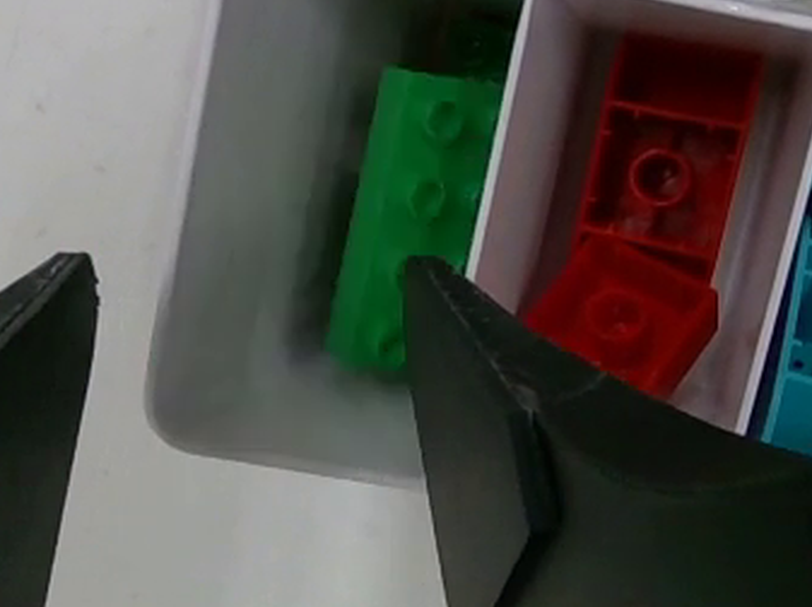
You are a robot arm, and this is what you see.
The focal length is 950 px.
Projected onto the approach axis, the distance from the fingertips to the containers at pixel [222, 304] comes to 1.4cm.
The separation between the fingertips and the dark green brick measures 5.7cm.
